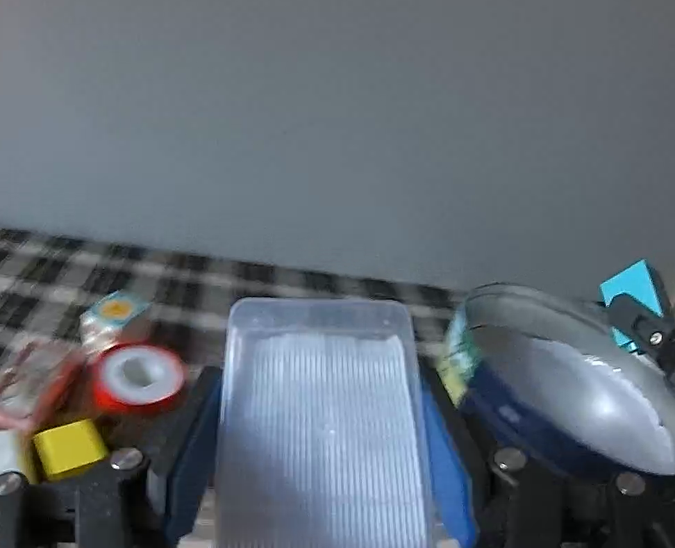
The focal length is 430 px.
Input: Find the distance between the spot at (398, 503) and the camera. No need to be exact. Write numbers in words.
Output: nine centimetres
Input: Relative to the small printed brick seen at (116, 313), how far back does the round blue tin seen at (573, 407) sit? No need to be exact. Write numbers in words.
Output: eight centimetres
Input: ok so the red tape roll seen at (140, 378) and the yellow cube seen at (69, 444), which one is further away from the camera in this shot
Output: the red tape roll
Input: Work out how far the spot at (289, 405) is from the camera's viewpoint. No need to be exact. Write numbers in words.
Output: ten centimetres
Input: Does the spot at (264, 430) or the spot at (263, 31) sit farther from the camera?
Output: the spot at (263, 31)
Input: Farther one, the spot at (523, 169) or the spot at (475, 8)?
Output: the spot at (523, 169)
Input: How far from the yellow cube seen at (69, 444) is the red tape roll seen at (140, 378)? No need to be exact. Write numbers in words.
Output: seven centimetres
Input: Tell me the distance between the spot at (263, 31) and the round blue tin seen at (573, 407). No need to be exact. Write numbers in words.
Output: forty-six centimetres
